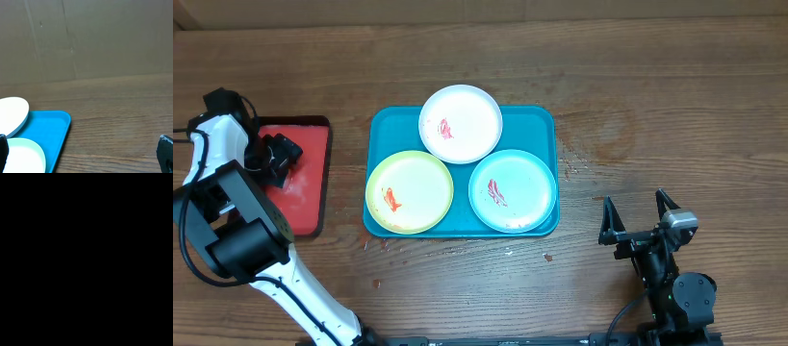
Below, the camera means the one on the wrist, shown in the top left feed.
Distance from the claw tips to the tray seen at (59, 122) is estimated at 318 mm.
